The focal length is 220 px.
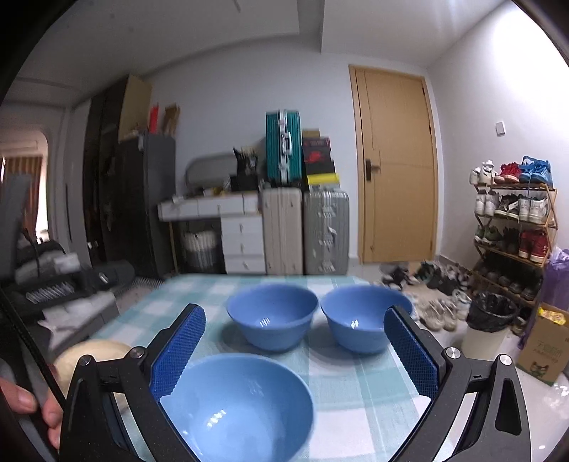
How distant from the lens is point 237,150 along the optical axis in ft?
5.404

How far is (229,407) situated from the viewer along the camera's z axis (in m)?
0.225

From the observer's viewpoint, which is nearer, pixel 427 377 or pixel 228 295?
pixel 427 377

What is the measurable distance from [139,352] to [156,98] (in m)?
3.088

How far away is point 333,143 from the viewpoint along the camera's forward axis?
6.337 ft

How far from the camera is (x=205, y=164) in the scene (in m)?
1.970

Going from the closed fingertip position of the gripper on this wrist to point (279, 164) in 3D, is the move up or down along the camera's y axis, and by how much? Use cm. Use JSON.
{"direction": "up", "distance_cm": 65.7}

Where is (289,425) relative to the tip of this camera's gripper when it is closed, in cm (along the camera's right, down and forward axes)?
(-0.7, 16.9, 5.8)

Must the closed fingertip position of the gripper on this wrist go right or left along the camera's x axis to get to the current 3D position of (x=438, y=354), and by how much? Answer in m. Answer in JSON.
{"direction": "right", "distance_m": 0.055}

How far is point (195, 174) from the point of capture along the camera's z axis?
2.001 m

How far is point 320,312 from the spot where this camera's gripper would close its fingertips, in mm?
398

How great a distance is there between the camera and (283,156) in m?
1.571

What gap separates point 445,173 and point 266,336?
246.7cm

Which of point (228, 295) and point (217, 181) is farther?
point (217, 181)

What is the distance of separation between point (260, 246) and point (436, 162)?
2042 mm

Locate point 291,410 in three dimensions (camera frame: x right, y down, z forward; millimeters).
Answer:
(-3, 187, 197)

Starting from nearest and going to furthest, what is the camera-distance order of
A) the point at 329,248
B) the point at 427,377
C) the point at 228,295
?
the point at 427,377 → the point at 228,295 → the point at 329,248

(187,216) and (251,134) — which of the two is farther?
(251,134)

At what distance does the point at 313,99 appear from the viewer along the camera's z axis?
182.9 cm

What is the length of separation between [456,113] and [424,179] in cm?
84.5

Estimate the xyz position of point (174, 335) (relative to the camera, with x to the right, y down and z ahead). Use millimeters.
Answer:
(-52, 39, 78)

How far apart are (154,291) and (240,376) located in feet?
1.716

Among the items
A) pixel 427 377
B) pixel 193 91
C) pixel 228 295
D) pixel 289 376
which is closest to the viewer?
pixel 427 377

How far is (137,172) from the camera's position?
5.089 feet

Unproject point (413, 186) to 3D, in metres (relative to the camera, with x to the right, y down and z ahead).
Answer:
(1.245, -0.627, 1.978)

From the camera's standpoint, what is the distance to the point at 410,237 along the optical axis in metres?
2.107

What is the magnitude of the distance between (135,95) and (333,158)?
2450mm
